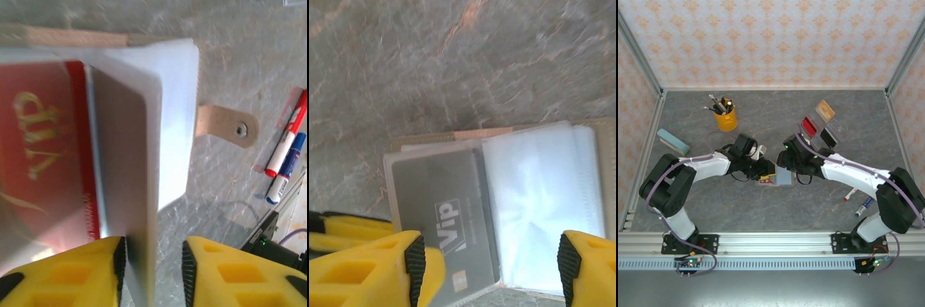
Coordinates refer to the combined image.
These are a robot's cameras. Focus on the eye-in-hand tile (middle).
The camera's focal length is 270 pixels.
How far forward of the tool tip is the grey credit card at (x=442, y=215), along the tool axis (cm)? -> 4.7 centimeters
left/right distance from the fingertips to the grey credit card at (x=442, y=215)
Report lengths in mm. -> 26 millimeters to the left
